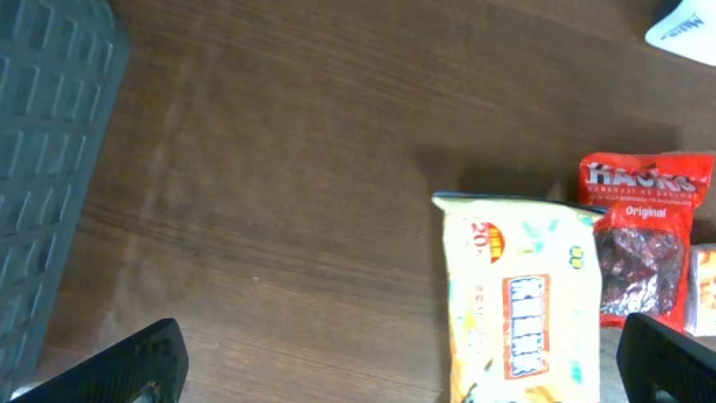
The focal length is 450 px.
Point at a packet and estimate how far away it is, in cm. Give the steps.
Position in the image: (524, 278)
Edges: (450, 311), (597, 311)
Apparent size = 597 - 450 = 147 px
True size: about 12.0 cm
Depth = focal length * true size / apparent size = 450 * 12.0 / 147 = 36.7 cm
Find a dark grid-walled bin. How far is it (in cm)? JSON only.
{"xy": [47, 41], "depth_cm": 23.7}
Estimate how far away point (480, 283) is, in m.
0.343
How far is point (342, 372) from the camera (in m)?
0.376
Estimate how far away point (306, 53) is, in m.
0.366
